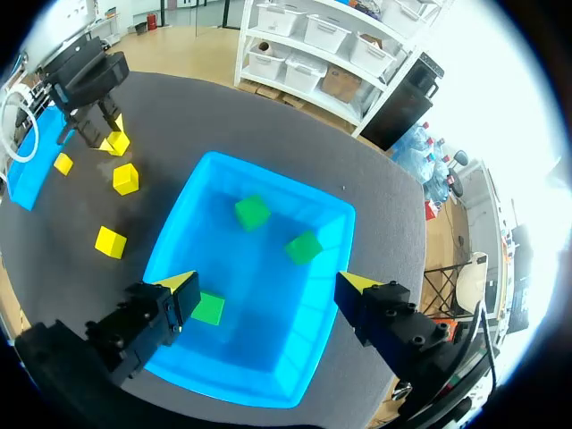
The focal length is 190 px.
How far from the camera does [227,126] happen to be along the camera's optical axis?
28.5cm

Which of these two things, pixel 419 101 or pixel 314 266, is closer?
pixel 314 266

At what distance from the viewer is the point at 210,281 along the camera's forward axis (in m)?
0.197

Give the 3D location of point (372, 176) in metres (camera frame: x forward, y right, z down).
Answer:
(0.312, 0.179, -0.059)

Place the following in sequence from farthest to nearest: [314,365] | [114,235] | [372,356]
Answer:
1. [372,356]
2. [114,235]
3. [314,365]

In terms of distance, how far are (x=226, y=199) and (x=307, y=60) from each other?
1.403 m

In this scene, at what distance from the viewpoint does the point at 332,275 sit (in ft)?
0.547

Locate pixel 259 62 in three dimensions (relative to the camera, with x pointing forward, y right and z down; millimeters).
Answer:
(1100, -112, -1100)

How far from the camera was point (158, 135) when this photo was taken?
254 mm

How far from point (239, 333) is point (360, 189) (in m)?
0.280

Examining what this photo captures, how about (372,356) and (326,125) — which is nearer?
(372,356)

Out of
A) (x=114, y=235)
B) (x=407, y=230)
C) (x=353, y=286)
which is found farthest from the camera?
(x=407, y=230)

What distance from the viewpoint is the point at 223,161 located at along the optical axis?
179mm

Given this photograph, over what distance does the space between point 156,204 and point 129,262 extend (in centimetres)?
8.8

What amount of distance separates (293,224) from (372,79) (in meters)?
1.235

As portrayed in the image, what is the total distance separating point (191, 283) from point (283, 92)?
1.650 metres

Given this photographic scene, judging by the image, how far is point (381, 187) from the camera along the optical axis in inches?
12.14

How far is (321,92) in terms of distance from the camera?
1299mm

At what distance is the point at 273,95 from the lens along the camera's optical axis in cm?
133.0

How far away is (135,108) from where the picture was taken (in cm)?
26.5

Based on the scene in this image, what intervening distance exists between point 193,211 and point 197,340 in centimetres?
15.4

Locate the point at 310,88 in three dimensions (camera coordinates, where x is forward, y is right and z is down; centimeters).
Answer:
(119.5, 26.9, -90.0)

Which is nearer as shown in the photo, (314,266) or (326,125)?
(314,266)
